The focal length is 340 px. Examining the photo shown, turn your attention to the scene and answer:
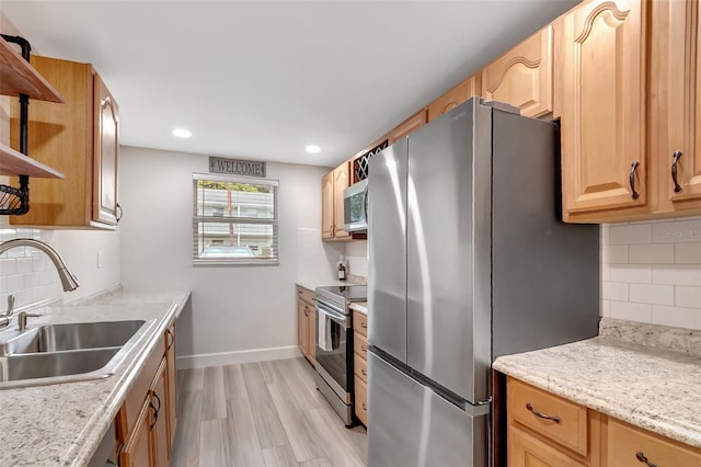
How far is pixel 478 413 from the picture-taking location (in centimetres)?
123

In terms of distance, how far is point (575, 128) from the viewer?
1.29 meters

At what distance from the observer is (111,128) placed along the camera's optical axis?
1.90m

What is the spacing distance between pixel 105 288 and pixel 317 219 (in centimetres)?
223

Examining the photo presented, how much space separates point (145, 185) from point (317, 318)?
2.27m

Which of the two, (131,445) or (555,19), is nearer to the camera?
(131,445)

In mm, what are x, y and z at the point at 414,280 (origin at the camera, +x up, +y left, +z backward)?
(-214, -295, -1557)

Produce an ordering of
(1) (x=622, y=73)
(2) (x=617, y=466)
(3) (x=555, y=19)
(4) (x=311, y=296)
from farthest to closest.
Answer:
(4) (x=311, y=296) → (3) (x=555, y=19) → (1) (x=622, y=73) → (2) (x=617, y=466)

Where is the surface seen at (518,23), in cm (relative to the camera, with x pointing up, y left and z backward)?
(95, -76, -153)

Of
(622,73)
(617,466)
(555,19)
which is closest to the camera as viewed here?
(617,466)

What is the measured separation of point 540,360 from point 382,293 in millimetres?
815

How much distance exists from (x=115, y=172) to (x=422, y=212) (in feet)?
5.92

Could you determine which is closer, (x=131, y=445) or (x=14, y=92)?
(x=131, y=445)

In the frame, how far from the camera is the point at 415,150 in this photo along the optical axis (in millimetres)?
1568

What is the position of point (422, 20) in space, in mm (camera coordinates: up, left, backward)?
(952, -321, -1512)

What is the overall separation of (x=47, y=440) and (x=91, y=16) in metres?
1.69

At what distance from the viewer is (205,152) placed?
3.66m

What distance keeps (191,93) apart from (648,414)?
264 centimetres

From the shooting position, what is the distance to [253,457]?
2105 millimetres

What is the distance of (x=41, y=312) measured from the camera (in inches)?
70.1

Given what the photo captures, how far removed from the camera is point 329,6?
1.43 m

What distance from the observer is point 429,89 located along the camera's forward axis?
84.9 inches
